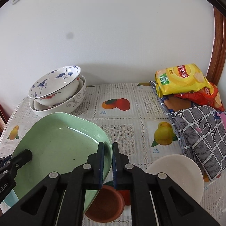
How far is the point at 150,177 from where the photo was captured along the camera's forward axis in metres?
0.067

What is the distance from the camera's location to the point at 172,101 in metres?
0.300

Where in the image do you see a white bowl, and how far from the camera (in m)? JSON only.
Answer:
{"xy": [177, 175], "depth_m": 0.145}

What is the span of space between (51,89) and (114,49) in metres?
0.264

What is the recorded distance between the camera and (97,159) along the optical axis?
3.49 inches

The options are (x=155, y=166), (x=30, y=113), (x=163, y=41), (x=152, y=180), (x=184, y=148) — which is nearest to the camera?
(x=152, y=180)

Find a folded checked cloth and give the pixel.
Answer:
[210, 135]

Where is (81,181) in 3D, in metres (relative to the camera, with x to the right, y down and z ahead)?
(-0.021, 0.046, 0.059)

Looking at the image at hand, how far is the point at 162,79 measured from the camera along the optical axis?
0.962ft

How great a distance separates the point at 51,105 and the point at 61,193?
24.4 cm

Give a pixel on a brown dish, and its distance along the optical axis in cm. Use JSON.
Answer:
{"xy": [107, 203], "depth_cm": 13.2}

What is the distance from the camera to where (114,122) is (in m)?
0.274

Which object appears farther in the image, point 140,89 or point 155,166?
point 140,89

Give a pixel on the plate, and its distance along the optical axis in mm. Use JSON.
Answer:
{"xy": [60, 147], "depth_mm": 147}

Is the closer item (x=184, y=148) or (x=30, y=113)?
(x=184, y=148)

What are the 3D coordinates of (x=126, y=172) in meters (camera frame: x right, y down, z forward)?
(0.011, 0.045, 0.072)

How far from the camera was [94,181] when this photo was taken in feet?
0.212

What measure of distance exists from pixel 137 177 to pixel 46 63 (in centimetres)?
45.9

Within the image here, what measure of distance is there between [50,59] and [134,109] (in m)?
0.359

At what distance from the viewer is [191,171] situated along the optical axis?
0.128 meters

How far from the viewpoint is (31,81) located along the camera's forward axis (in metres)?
0.372
